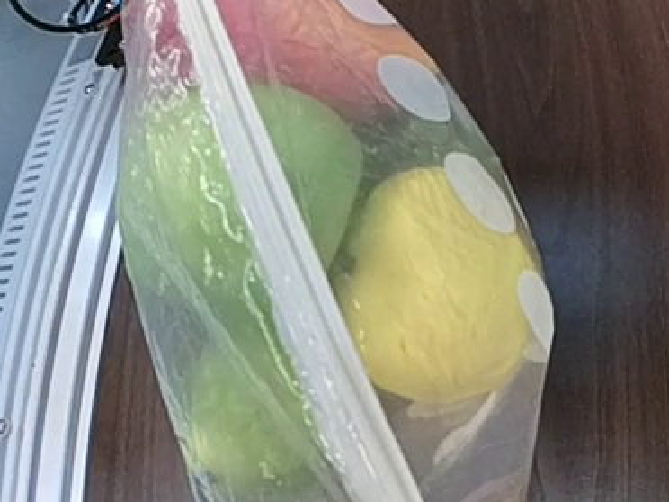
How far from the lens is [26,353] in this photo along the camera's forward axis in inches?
14.91

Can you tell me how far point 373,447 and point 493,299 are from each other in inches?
3.08

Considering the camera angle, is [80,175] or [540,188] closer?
[540,188]

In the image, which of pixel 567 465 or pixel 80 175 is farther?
pixel 80 175

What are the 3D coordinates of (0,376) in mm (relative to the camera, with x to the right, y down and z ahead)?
(-234, 81, 376)

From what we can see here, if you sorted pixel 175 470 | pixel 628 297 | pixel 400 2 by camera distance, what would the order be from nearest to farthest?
pixel 628 297 < pixel 175 470 < pixel 400 2

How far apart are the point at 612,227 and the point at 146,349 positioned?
0.912ft

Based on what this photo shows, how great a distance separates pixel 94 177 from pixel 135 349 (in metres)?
0.15

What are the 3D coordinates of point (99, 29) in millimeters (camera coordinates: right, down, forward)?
(-220, -204, 514)

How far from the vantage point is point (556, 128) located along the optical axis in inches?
13.63

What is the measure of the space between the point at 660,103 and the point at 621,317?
14.9cm

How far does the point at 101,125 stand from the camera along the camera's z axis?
45.4 centimetres

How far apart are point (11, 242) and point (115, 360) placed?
0.507 ft

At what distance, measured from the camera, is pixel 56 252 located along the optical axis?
40.9 centimetres

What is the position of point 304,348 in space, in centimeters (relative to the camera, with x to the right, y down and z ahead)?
(-0.5, 1.5, 9.2)

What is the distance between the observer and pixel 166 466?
318 mm

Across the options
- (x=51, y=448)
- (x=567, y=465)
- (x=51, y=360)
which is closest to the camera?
(x=567, y=465)

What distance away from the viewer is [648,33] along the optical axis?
0.36 m

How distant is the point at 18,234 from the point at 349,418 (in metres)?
0.42

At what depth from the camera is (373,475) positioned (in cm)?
8.5

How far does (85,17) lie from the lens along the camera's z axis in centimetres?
53.8

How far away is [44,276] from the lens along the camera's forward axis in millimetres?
403

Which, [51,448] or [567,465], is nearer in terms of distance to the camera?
[567,465]
